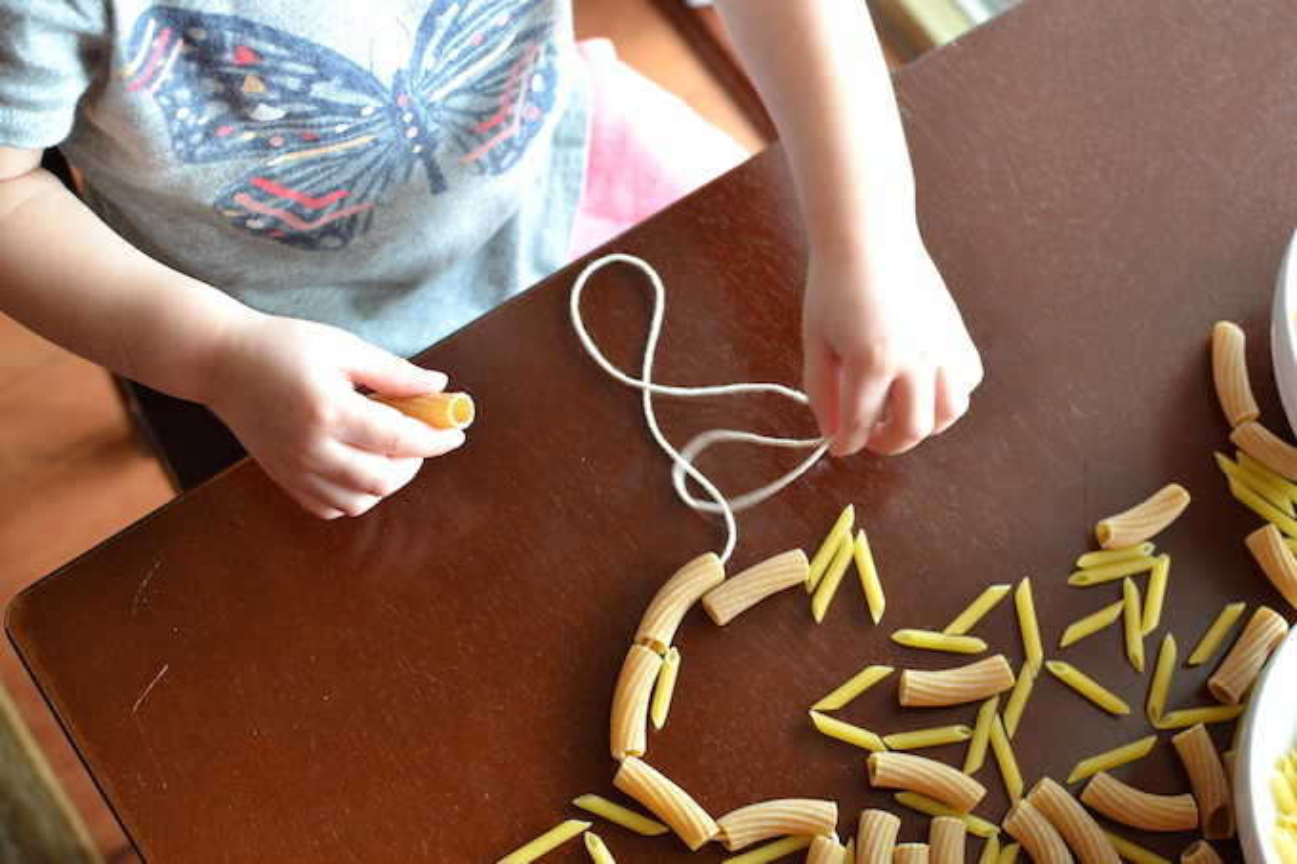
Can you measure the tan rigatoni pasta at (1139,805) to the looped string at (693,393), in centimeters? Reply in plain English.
The distance separating the tan rigatoni pasta at (1139,805) and the looped string at (693,393) is roughly 23.0cm.
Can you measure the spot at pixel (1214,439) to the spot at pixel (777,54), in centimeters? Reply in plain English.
The distance separating the spot at pixel (1214,439) and the spot at pixel (777,54) is roughly 24.0cm.
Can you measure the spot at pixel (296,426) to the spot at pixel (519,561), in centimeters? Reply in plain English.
The distance separating the spot at pixel (296,426) and the spot at pixel (519,561) is roughly 10.0cm.
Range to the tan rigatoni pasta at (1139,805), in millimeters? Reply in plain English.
The tan rigatoni pasta at (1139,805) lies at roughly 667mm from the camera.
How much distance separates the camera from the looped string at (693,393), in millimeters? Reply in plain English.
Measured from the camera, the looped string at (693,393) is 730mm away.
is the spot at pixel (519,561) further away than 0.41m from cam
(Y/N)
Y
